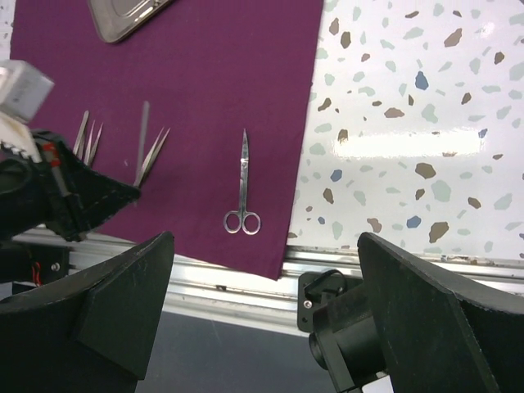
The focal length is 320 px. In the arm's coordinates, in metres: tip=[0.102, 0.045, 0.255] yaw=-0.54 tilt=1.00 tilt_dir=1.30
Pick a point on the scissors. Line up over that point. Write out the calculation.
Scissors: at (241, 213)
Where the gripper would land: (348, 230)
Error right in the image ≈ -0.138 m
Error up in the image ≈ 0.022 m
Image right, in the arm's axes = (cos(yaw), sin(yaw)) = (cos(-0.54), sin(-0.54)) = (0.858, -0.514)
Image up, in the arm's axes = (-sin(yaw), cos(yaw)) = (0.514, 0.858)
Move = error right × image right + error up × image up = -0.138 × (0.858, -0.514) + 0.022 × (0.514, 0.858) = (-0.107, 0.090) m
Target = tip + move = (0.102, 0.045) + (-0.107, 0.090) = (-0.005, 0.135) m
Distance to move = √((-0.107)² + 0.090²) = 0.140 m
Lined up already (within 0.02 m)? 0.140 ≥ 0.02, so no
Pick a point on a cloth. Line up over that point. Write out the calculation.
Cloth: at (223, 67)
Where the gripper would land: (348, 230)
Error right in the image ≈ -0.165 m
Error up in the image ≈ 0.224 m
Image right, in the arm's axes = (cos(yaw), sin(yaw)) = (cos(-0.54), sin(-0.54)) = (0.858, -0.514)
Image up, in the arm's axes = (-sin(yaw), cos(yaw)) = (0.514, 0.858)
Move = error right × image right + error up × image up = -0.165 × (0.858, -0.514) + 0.224 × (0.514, 0.858) = (-0.026, 0.277) m
Target = tip + move = (0.102, 0.045) + (-0.026, 0.277) = (0.076, 0.322) m
Distance to move = √((-0.026)² + 0.277²) = 0.278 m
Lined up already (within 0.02 m)? 0.278 ≥ 0.02, so no
